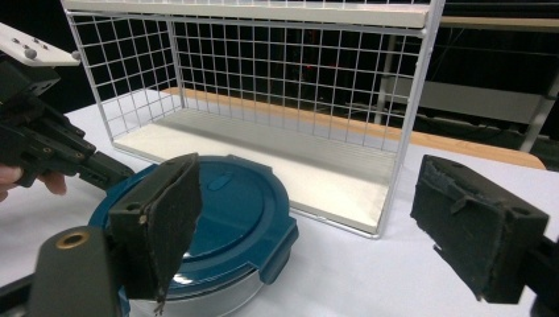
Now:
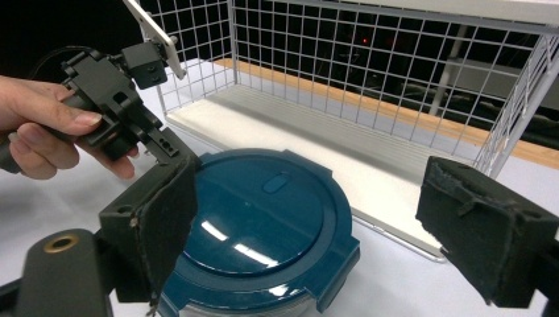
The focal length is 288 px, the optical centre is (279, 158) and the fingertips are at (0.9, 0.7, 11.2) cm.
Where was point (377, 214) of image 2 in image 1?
[319, 205]
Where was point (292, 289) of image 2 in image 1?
[236, 265]
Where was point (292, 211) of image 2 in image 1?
[235, 203]
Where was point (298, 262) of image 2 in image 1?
[241, 242]
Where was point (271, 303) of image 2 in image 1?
[218, 276]
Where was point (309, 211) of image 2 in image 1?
[251, 202]
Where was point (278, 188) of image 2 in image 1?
[222, 185]
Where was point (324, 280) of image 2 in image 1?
[266, 254]
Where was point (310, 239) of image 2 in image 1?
[252, 223]
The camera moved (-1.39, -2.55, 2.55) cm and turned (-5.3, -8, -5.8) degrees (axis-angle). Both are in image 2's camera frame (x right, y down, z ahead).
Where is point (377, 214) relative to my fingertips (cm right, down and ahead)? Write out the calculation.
In image 1: (319, 205)
Lens distortion: small
Without the rotation = (319, 205) rotated by (5.3, 8, 5.8) degrees = (357, 185)
Shift in y = 185 - 214 = -29 px
Pixels from centre = 185 - 158 = 27 px
Depth = (focal length × move down - pixels from centre × move ahead) / shift = (288 × (-2.55) - 27 × 2.55) / (-29) = (-734.4 - 68.85) / (-29) = -803.25 / (-29) = 27.7 cm
Right of the camera = (x - centre x) × depth / focal length = (377 - 279) × 27.7 / 288 = 9.4 cm
Down from the camera = (y - centre y) × depth / focal length = (214 - 158) × 27.7 / 288 = 5.4 cm
From the fingertips = (right, down, depth) - fingertips = (9.4, 5.4, 27.7) - (0.9, 0.7, 11.2) = (8.5, 4.7, 16.5) cm
If I closed now, would that point be between the fingertips? no
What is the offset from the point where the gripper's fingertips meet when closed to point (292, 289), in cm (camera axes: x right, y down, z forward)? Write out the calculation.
In image 1: (236, 265)
Lens distortion: small
Without the rotation = (236, 265) rotated by (5.3, 8, 5.8) degrees = (268, 232)
Shift in y = 232 - 289 = -57 px
Pixels from centre = 232 - 158 = 74 px
Depth = (focal length × move down - pixels from centre × move ahead) / shift = (288 × (-2.55) - 74 × 2.55) / (-57) = (-734.4 - 188.7) / (-57) = -923.1 / (-57) = 16.2 cm
Right of the camera = (x - centre x) × depth / focal length = (292 - 279) × 16.2 / 288 = 0.7 cm
Down from the camera = (y - centre y) × depth / focal length = (289 - 158) × 16.2 / 288 = 7.4 cm
From the fingertips = (right, down, depth) - fingertips = (0.7, 7.4, 16.2) - (0.9, 0.7, 11.2) = (-0.2, 6.7, 5.0) cm
If I closed now, would that point be between the fingertips? no
